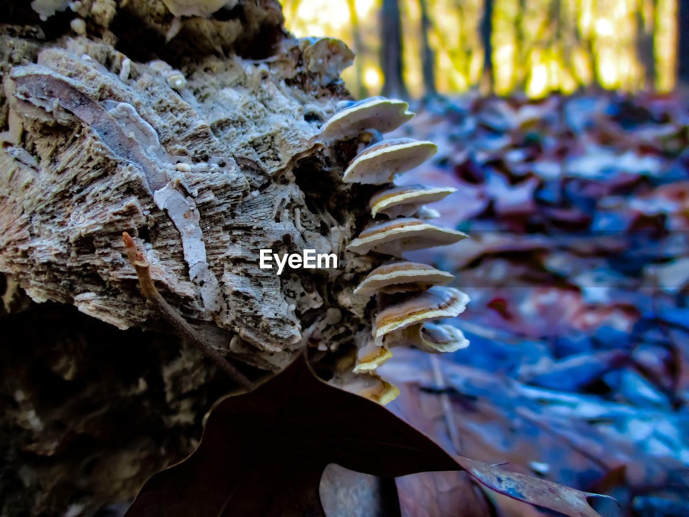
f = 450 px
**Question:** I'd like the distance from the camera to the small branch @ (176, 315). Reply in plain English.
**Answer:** Depth: 9.5 cm.

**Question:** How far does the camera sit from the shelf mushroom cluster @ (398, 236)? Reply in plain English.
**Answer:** Depth: 11.1 cm.

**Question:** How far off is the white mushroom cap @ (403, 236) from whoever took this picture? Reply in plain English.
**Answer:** Approximately 11.4 cm.

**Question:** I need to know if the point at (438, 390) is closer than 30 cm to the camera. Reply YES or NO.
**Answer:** YES

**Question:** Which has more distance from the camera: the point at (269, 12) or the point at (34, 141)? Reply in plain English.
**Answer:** The point at (269, 12) lies farther out.

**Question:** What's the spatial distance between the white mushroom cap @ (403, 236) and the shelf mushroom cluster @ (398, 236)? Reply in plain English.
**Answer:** I get 0.3 cm.

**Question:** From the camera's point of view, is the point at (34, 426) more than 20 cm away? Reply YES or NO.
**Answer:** NO

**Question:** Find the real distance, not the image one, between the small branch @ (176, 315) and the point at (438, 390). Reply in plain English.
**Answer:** Looks like 10.0 cm.

